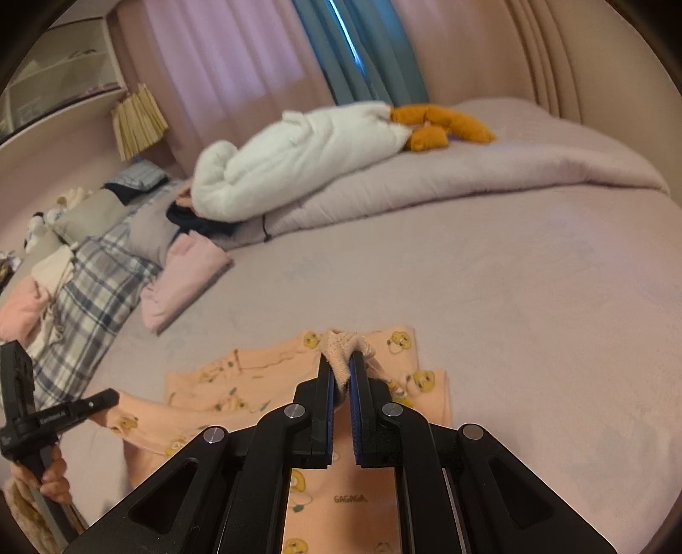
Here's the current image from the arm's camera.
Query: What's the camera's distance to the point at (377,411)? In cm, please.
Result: 7.9
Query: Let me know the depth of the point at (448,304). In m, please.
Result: 0.287
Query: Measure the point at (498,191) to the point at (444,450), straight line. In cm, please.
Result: 52.3
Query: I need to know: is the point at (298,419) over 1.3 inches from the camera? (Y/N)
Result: Y
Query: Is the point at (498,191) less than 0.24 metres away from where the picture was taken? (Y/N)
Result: N
